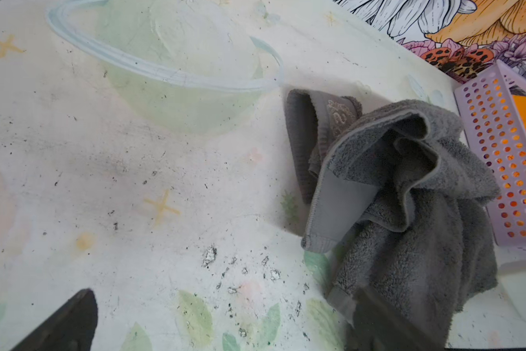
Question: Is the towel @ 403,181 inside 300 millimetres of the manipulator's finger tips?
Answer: Yep.

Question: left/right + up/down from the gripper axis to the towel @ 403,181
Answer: 182 millimetres to the right, 56 millimetres down.

